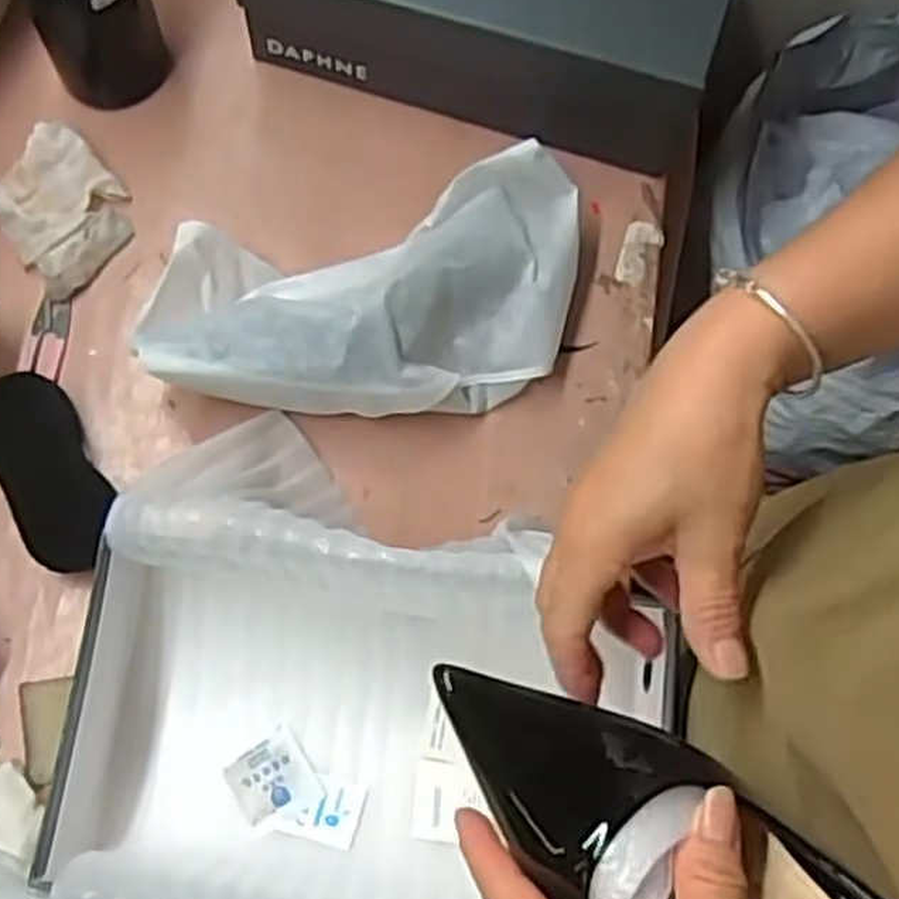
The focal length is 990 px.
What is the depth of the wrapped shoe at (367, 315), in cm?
60.4
